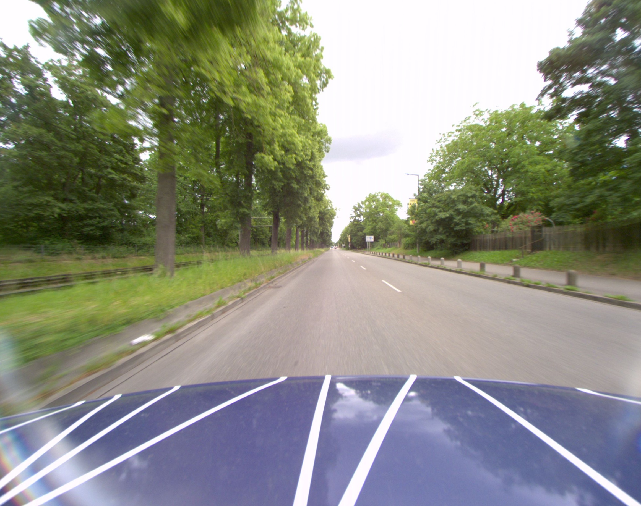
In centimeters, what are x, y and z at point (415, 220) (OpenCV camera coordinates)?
(1166, -403, 3029)

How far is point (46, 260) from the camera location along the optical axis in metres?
16.9

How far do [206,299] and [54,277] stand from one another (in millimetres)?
14856

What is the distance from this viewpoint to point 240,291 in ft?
28.4

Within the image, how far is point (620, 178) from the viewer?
443 inches

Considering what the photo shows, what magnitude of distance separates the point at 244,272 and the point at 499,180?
2877 cm

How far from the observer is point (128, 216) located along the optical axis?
25328mm

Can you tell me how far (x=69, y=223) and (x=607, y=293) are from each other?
2975cm

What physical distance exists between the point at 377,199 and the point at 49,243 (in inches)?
2781

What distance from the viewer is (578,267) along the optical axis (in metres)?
11.6

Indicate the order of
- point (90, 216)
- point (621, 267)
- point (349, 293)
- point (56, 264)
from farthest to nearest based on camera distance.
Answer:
1. point (90, 216)
2. point (56, 264)
3. point (621, 267)
4. point (349, 293)

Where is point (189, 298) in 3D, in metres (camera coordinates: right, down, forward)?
(-3.18, 1.12, 6.27)

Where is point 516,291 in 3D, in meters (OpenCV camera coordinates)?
(7.24, 1.40, 9.02)

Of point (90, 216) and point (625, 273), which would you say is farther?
point (90, 216)

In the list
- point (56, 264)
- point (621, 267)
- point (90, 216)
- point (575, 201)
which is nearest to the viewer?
point (621, 267)

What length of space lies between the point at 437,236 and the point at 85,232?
29.1 meters

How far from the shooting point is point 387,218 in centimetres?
7016

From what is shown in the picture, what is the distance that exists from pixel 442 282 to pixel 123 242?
26.9 metres

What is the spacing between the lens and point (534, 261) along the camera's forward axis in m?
14.4

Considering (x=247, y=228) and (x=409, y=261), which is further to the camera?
(x=409, y=261)

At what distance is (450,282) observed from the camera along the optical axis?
11.1m

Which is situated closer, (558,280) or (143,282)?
(143,282)

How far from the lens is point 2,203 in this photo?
51.6 feet
